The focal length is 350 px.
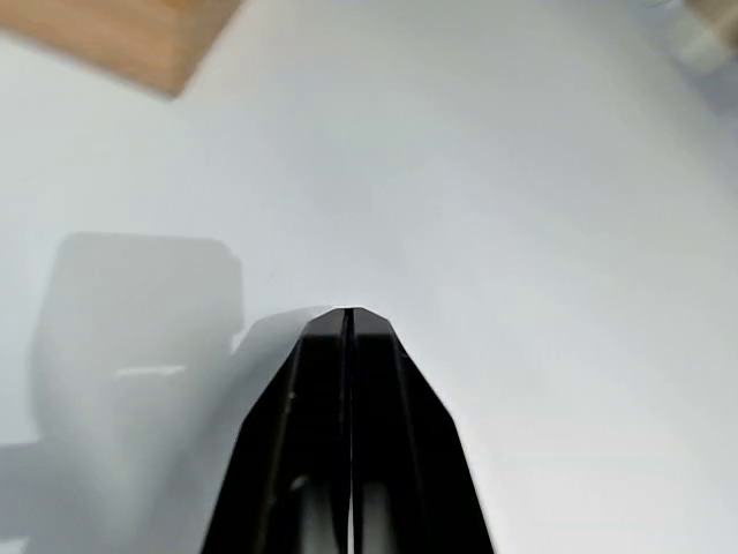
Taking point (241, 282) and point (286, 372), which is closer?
point (286, 372)

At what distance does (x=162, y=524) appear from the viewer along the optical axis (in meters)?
0.08

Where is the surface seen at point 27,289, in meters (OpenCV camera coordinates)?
(-0.084, -0.002, 0.088)

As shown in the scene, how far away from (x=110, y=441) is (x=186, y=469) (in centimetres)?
1.9

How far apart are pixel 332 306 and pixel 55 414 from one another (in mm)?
74

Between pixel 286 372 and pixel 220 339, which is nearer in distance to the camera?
pixel 286 372

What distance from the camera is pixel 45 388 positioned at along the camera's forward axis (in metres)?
0.08

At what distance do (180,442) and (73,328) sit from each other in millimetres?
40

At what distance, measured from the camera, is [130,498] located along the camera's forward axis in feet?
0.26

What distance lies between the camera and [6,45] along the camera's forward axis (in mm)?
106

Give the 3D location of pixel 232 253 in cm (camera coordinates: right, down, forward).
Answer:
(-4.0, -1.4, 11.0)

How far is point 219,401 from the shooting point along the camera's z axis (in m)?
0.09

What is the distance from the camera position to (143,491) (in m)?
0.08

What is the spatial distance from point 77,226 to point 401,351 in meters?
0.10

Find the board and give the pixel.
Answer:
[127, 36]

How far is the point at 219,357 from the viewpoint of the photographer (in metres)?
0.10

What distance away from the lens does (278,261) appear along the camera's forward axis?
114mm

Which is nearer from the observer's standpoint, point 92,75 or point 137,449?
point 137,449
